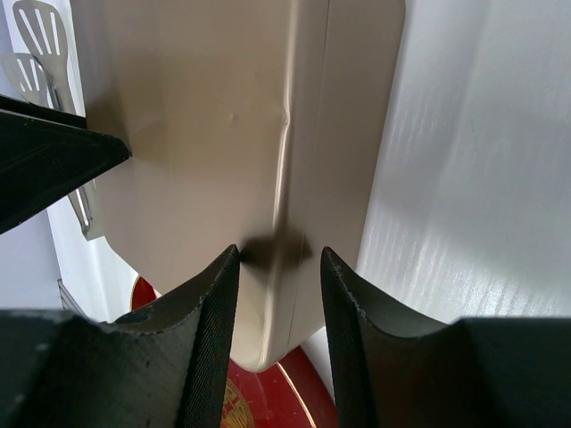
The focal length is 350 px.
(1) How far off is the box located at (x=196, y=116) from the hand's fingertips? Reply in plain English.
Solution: About 6.8 cm straight-line.
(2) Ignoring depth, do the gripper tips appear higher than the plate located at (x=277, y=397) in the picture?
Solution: Yes.
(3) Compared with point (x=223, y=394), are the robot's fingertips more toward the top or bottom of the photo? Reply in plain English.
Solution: The robot's fingertips are nearer the top of the photo than point (x=223, y=394).
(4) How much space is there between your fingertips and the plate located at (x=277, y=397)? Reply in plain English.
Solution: It measures 17.2 cm.
